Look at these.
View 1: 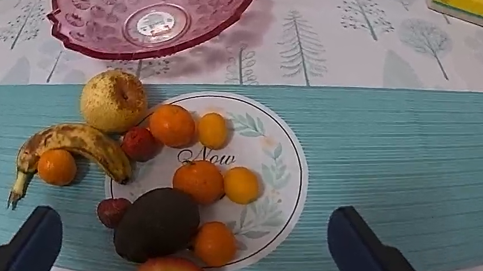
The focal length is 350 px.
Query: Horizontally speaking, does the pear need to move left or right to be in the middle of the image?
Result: Right
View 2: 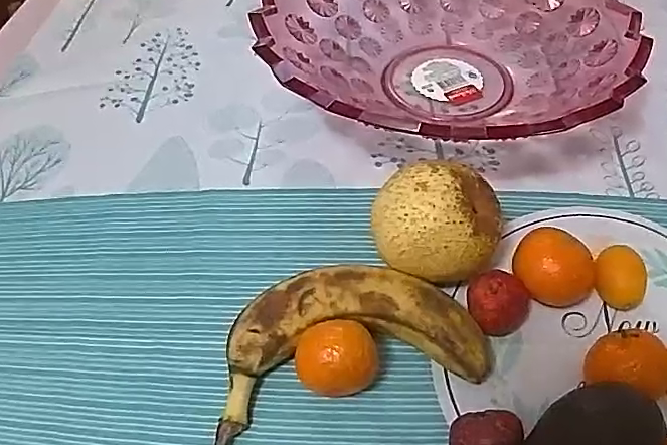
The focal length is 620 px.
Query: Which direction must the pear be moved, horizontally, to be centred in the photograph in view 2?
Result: Left
